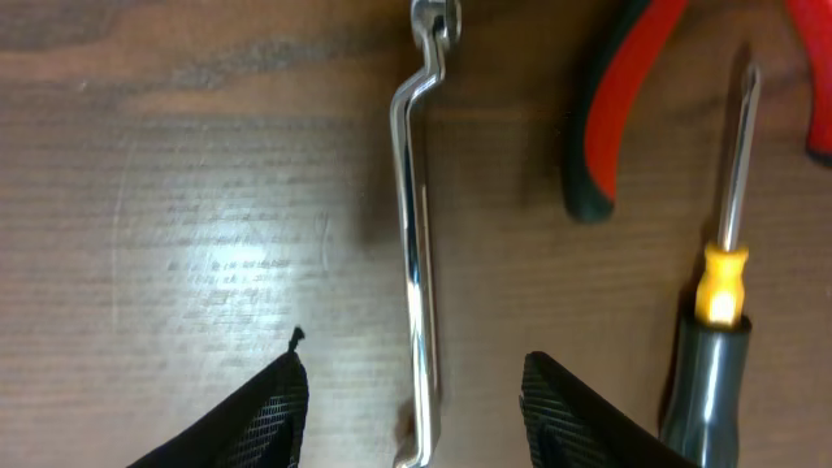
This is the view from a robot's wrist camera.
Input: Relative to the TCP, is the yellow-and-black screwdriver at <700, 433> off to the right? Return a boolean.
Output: true
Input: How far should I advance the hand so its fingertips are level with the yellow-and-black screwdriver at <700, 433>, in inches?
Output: 1.1 in along the approach axis.
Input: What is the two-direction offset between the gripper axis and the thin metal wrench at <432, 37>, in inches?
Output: To line the gripper up with the thin metal wrench at <432, 37> in its own frame, it should move 0.2 in right and 2.8 in up.
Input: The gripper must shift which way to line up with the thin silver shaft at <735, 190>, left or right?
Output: Pretty sure it's right.
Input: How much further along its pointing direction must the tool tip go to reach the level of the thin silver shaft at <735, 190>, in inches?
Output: Around 1.8 in forward.
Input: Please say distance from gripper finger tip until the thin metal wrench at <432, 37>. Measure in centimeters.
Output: The fingertips are 8.1 cm from the thin metal wrench at <432, 37>.
